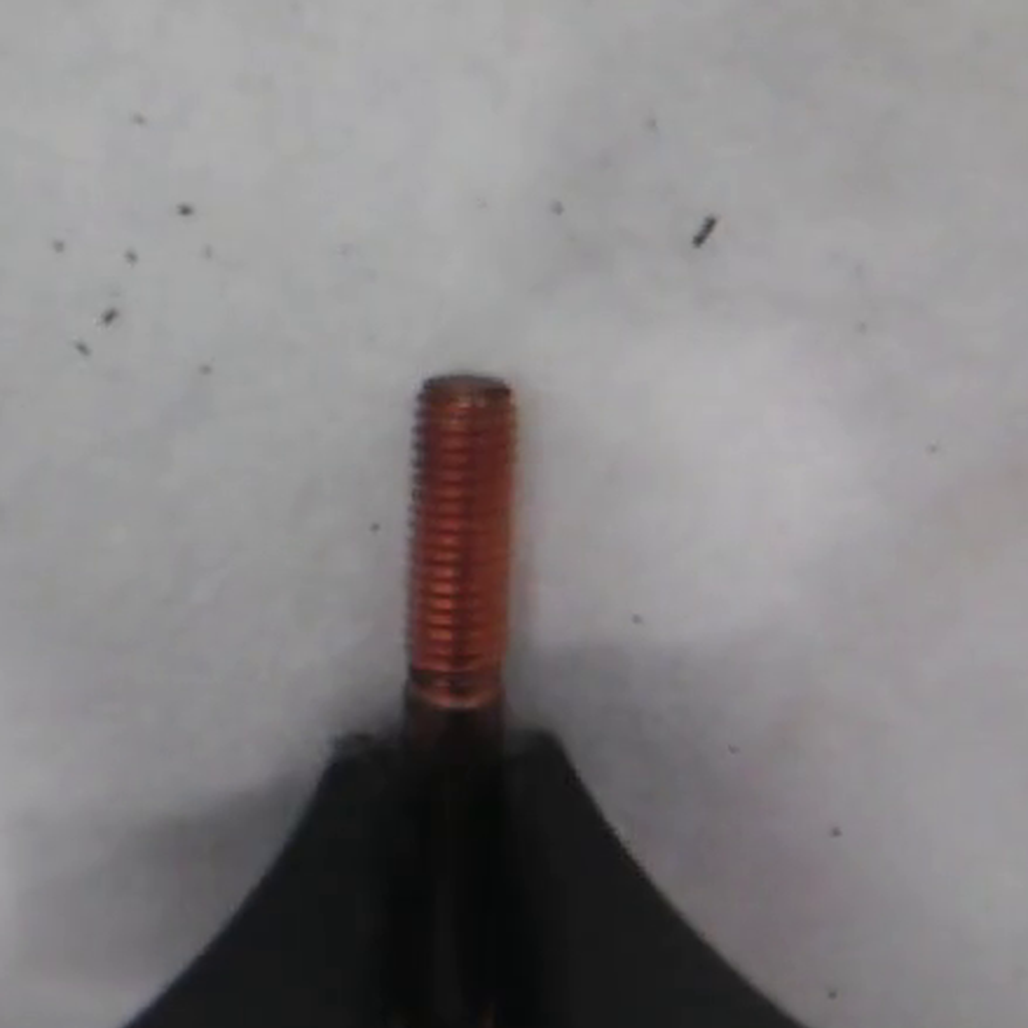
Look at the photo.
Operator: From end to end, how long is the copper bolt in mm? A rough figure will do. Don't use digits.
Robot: thirty-one millimetres
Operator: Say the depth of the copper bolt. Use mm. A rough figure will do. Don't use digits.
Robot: one hundred millimetres
